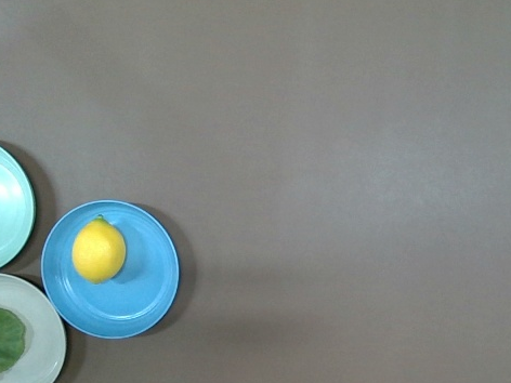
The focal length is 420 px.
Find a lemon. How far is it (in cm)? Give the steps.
Pixel: (100, 243)
Edge pixels: (78, 272), (119, 231)
Size in the image = √((119 − 78)² + (272 − 231)²) = 58 px
True size ≈ 7.4 cm
Depth = focal length × true size ÷ size in the image = 420 × 7.4 ÷ 58 = 53.6 cm
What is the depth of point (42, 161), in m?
0.605
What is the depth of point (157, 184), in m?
0.604
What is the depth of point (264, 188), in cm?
60.0
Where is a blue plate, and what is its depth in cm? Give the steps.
Pixel: (116, 308)
Edge pixels: (41, 269), (179, 269)
Size in the image = 179 − 41 = 138 px
True size ≈ 19.7 cm
Depth = focal length × true size ÷ size in the image = 420 × 19.7 ÷ 138 = 60.0 cm
